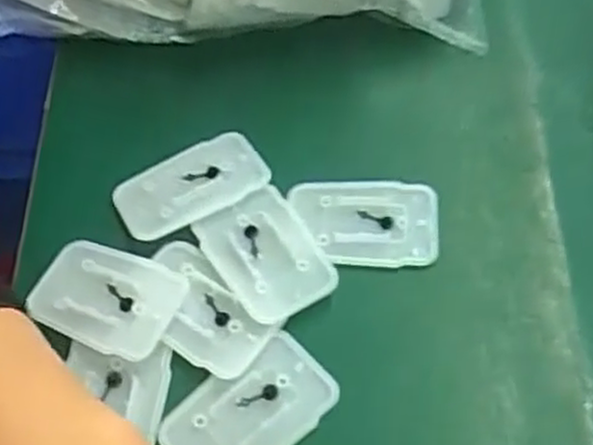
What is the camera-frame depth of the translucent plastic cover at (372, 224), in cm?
34.4
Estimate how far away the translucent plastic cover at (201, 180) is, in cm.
35.1
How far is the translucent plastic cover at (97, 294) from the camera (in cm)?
32.7
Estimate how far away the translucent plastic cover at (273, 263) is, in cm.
33.5
